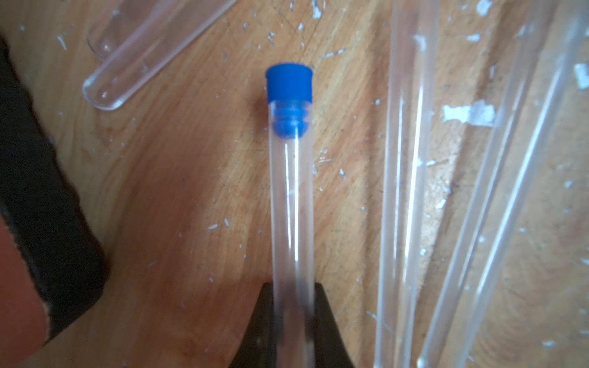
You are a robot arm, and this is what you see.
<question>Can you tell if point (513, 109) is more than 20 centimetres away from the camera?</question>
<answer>No</answer>
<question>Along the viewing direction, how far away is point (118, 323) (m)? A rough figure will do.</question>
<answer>0.11</answer>
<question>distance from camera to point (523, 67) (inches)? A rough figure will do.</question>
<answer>3</answer>
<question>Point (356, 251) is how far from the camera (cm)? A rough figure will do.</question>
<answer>9</answer>
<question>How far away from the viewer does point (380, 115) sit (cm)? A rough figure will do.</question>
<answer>9</answer>
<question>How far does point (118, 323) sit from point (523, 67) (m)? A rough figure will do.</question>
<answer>0.22</answer>
